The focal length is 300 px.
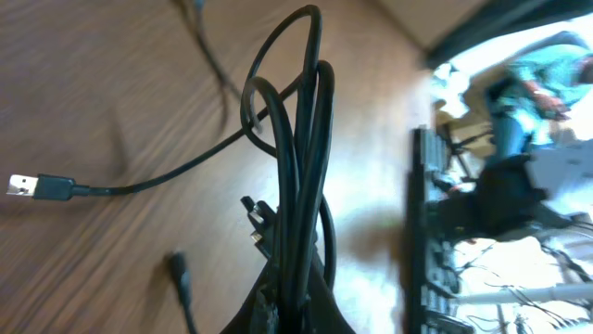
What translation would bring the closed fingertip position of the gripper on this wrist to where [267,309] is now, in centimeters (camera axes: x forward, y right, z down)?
(-3.4, -0.5, -0.5)

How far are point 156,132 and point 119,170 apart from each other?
0.049 metres

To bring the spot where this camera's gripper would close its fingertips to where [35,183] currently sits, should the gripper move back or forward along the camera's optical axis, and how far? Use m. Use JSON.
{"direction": "forward", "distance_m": 0.085}

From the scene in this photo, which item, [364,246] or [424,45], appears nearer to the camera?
[364,246]

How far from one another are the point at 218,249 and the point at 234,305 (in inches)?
1.95

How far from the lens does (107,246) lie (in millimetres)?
218

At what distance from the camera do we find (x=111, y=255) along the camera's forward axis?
0.714 feet

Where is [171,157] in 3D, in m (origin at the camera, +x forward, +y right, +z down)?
(0.274, -0.114, -0.009)

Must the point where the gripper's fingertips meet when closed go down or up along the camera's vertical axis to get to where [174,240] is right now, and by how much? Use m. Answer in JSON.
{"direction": "down", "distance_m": 0.026}

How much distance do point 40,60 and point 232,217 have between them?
0.203 m

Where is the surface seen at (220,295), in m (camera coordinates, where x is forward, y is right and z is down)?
(0.250, -0.064, 0.107)

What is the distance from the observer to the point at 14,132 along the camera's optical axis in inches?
8.37

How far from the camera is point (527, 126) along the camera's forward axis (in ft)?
7.199

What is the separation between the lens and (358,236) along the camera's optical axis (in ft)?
1.223

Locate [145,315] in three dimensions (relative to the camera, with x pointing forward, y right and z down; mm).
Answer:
(215, -109, 107)

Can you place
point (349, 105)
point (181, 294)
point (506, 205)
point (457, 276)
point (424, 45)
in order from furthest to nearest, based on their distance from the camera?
point (424, 45)
point (349, 105)
point (457, 276)
point (506, 205)
point (181, 294)

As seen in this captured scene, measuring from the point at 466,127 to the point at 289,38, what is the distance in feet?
9.091

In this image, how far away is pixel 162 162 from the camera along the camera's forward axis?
267 mm

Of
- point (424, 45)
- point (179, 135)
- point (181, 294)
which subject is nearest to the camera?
point (181, 294)

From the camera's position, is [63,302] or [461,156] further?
[461,156]

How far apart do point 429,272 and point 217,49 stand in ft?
1.256

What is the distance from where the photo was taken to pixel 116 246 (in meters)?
0.222

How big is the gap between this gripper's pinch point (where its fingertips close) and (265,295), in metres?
0.029

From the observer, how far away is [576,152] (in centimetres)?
30.7

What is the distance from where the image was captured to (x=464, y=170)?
2859 mm

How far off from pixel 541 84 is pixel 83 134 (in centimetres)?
279.1

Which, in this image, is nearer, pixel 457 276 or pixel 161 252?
pixel 161 252
